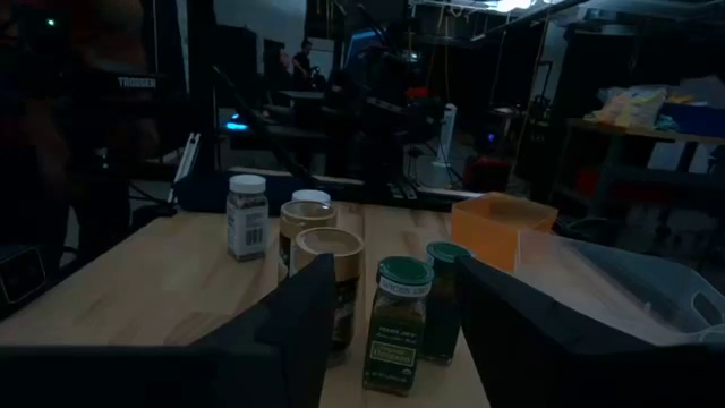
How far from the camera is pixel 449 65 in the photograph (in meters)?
4.840

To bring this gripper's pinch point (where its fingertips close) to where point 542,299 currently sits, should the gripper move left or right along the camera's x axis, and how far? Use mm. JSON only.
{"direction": "right", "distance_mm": 26}

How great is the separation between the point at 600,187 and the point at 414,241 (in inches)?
109.19

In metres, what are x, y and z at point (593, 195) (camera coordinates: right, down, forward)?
(1.771, -0.086, 2.853)

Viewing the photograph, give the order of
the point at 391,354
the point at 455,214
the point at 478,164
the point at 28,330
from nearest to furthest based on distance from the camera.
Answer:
1. the point at 391,354
2. the point at 28,330
3. the point at 455,214
4. the point at 478,164

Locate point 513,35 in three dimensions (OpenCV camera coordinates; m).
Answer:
(1.790, -2.063, 4.426)

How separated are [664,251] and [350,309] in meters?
3.622

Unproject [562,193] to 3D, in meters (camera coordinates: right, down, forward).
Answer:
(1.708, -0.115, 3.184)

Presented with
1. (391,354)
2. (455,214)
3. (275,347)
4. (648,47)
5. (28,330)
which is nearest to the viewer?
(275,347)

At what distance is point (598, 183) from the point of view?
2807 mm

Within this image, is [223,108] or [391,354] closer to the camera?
[391,354]

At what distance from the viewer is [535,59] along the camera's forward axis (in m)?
4.363

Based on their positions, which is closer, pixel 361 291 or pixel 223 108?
pixel 361 291

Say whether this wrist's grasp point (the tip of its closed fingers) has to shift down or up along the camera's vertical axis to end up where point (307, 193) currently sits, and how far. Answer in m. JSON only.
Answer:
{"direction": "up", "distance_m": 0.034}

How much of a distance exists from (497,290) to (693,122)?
356.5cm

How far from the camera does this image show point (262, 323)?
0.065 m

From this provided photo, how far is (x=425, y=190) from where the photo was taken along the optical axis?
2.803ft

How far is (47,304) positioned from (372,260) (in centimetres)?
36.8

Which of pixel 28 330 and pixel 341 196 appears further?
pixel 341 196

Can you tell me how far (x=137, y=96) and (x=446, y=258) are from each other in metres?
0.685

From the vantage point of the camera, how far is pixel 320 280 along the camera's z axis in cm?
8.6

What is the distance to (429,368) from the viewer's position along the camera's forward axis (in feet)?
1.106

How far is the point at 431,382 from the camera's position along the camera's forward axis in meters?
0.322

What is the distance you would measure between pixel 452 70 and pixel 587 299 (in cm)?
481.0

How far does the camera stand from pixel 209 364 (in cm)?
3.8

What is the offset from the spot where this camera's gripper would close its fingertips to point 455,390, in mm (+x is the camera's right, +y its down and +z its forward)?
(68, 140, 208)

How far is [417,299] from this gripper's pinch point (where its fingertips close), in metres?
0.174
